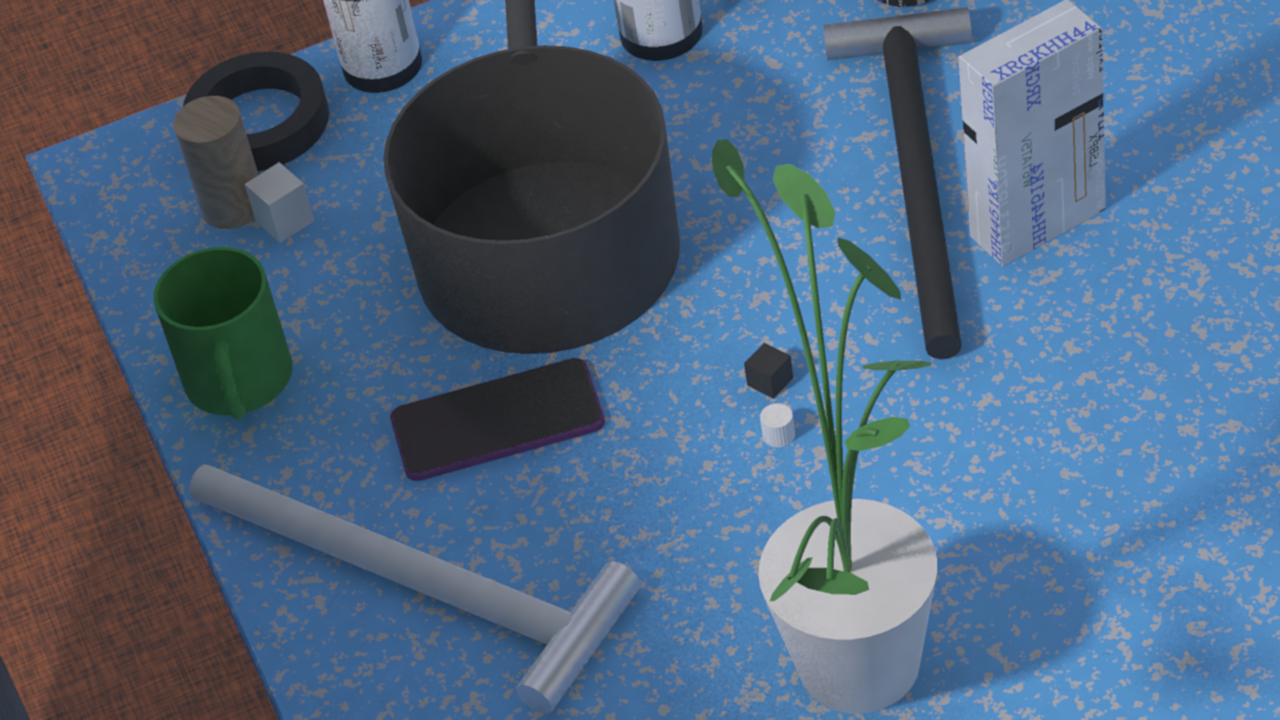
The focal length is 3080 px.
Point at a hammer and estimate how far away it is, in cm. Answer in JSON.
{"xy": [442, 581], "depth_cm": 201.6}
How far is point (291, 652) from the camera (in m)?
2.02
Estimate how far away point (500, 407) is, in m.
2.13
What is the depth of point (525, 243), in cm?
208.9
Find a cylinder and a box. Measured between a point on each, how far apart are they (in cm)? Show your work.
Cylinder: at (217, 159), depth ≈ 224.9 cm
Box: at (1034, 131), depth ≈ 210.2 cm
Difference in the image plane ≈ 57.8 cm
Depth difference = 224.9 - 210.2 = 14.7 cm
Distance = √(difference in the image plane² + depth difference²) = √(57.8² + 14.7²) = 59.6 cm
